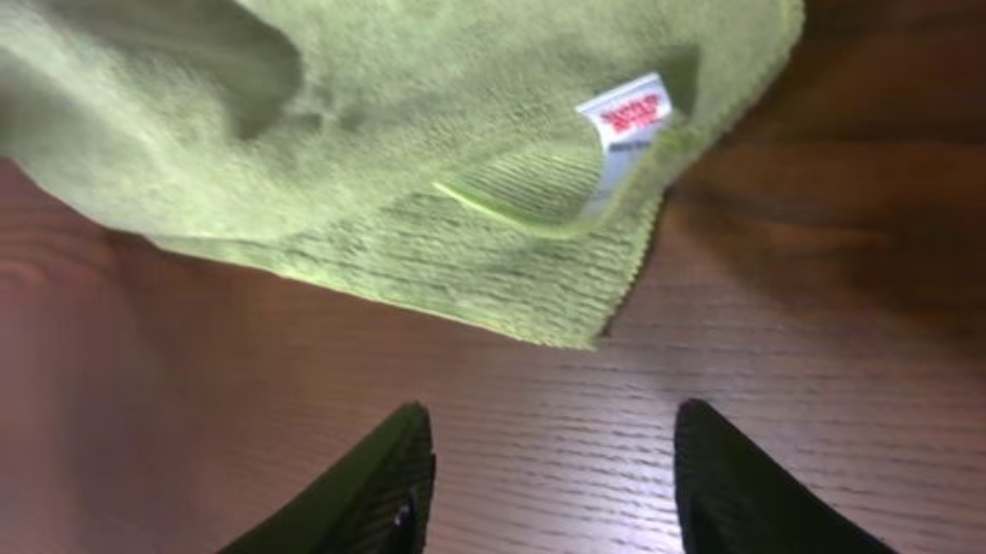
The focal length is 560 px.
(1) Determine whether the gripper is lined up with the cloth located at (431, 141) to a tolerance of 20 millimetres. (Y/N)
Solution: N.
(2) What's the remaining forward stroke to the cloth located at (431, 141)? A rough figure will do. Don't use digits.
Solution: Eighty-nine millimetres.
